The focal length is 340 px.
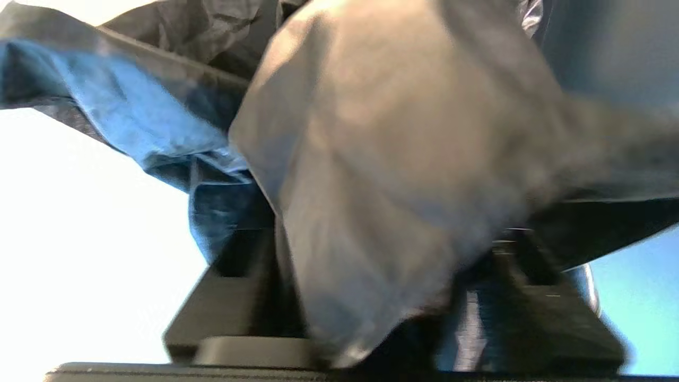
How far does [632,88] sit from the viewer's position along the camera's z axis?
0.921 feet

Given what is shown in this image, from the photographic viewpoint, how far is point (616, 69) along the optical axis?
28.5cm

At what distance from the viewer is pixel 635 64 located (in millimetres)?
277

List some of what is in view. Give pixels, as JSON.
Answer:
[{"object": "fabric", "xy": [392, 158]}]

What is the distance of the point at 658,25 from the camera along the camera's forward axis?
26.2 cm

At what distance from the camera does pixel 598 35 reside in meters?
0.289
